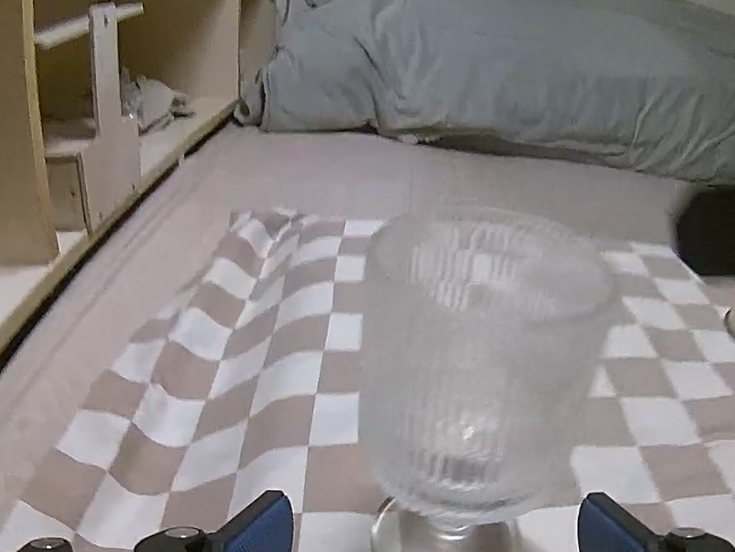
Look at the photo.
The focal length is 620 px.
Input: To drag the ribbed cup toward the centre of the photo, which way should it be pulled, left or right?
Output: Left.
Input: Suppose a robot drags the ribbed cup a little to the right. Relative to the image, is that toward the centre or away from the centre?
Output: Away from the centre.
